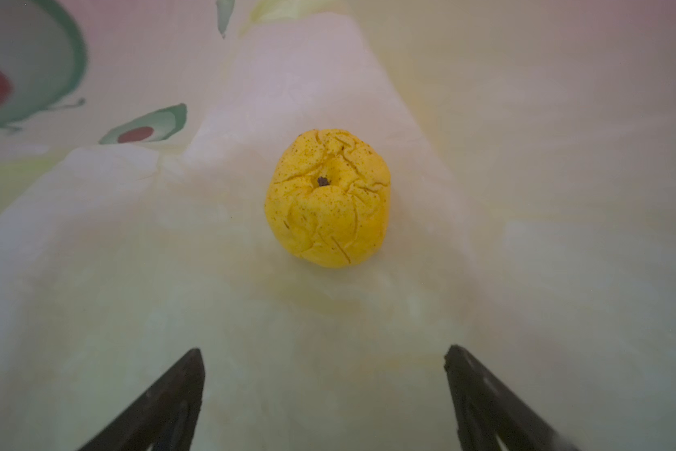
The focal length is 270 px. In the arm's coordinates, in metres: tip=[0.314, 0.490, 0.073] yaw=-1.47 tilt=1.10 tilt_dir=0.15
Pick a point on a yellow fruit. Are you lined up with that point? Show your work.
Yellow fruit: at (327, 198)
Spot straight below the gripper: (333, 385)
Gap right in the image ~ 0.002 m
Gap up in the image ~ 0.066 m
Image right, in the arm's axes = (cos(yaw), sin(yaw)) = (cos(-1.47), sin(-1.47)) = (0.101, -0.995)
Image up, in the arm's axes = (-sin(yaw), cos(yaw)) = (0.995, 0.101)
Move = gap right * image right + gap up * image up = 0.002 * (0.101, -0.995) + 0.066 * (0.995, 0.101) = (0.066, 0.005) m
Goal = tip + move = (0.314, 0.490) + (0.066, 0.005) = (0.380, 0.495) m
Length of the move = sqrt(0.066**2 + 0.005**2) = 0.066 m
Lined up (within 0.02 m)? 0.066 >= 0.02, so no
